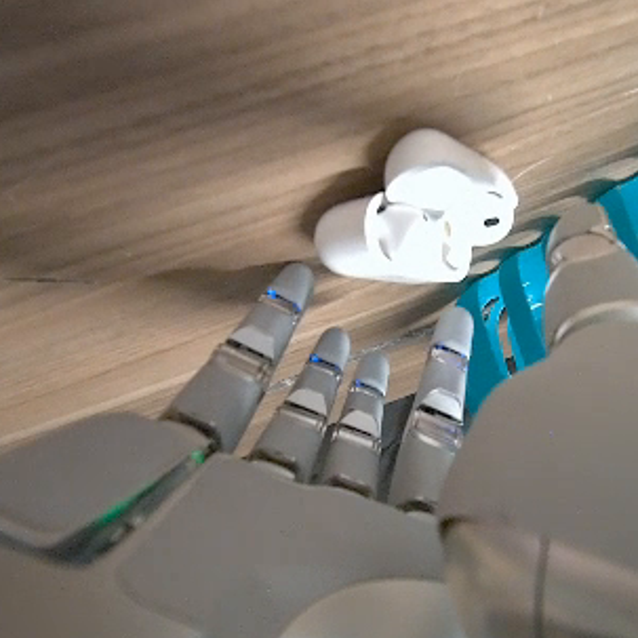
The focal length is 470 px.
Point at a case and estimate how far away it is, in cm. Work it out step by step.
Location: (415, 209)
Endpoints: (384, 187), (469, 272)
Span in the image = sqrt((469 - 384)^2 + (272 - 187)^2) = 120 px
Real span ≈ 3.5 cm
Depth = focal length * real span / span in the image = 470 * 3.5 / 120 = 13.7 cm
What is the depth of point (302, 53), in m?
0.098
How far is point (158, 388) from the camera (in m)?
0.250
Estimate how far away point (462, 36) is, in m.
0.108
